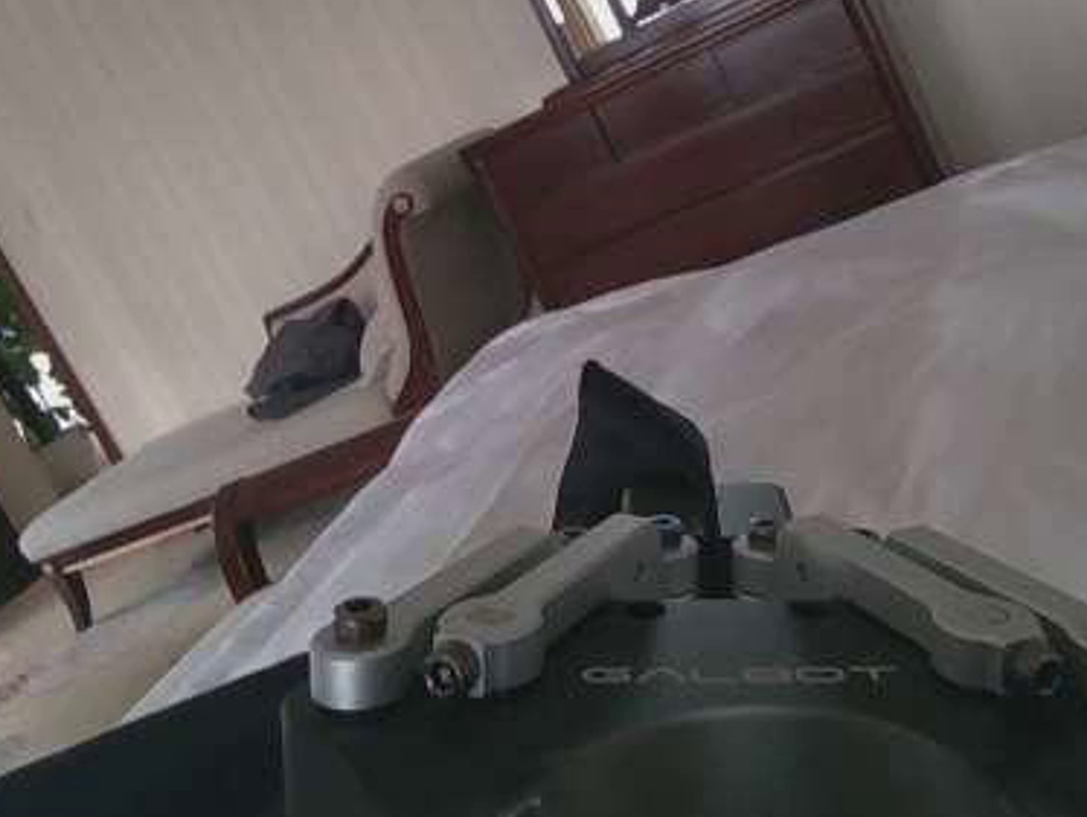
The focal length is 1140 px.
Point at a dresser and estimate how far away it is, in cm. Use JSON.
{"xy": [757, 123], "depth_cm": 291.9}
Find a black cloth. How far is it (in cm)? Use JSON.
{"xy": [312, 361], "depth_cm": 331.8}
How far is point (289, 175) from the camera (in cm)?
381.3
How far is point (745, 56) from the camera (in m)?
2.875
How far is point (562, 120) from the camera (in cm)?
303.5
